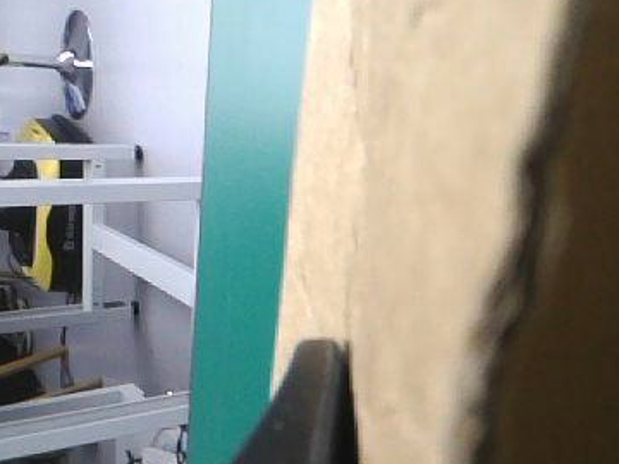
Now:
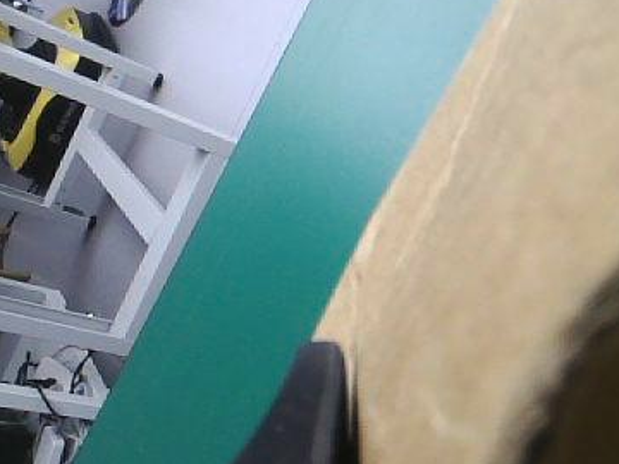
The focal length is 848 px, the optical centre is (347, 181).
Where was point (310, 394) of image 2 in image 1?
on the gripper
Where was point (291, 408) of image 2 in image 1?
on the gripper
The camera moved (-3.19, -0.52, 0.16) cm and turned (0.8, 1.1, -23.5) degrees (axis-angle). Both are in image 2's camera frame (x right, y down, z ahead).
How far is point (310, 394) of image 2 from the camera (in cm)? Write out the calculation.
Same point in image 1: it moves with the camera, so can't triangulate
Estimated depth: about 9.9 cm
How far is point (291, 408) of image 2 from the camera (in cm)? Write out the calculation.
Same point in image 1: it moves with the camera, so can't triangulate
Estimated depth: about 9.6 cm
